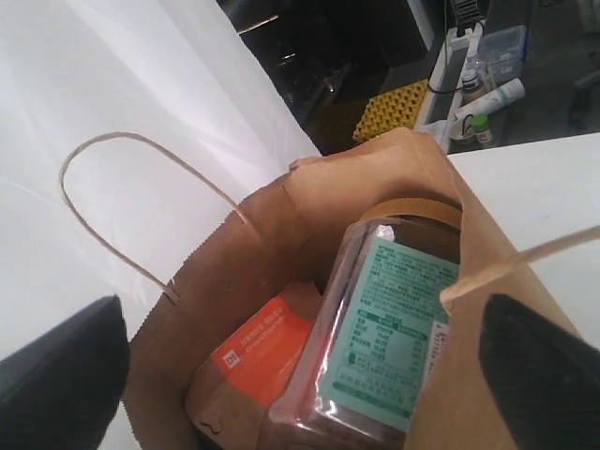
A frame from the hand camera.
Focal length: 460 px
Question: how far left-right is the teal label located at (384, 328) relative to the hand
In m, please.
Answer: 0.037 meters right

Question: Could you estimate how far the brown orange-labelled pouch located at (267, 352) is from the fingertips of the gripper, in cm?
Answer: Roughly 20.0 centimeters

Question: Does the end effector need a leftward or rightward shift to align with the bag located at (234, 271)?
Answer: Left

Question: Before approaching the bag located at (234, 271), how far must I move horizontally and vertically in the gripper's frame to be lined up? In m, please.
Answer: 0.045 meters left, then 0.080 meters down

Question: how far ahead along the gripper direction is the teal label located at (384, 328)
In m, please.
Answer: Roughly 0.072 meters

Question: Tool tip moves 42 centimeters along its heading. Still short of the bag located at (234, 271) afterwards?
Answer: No

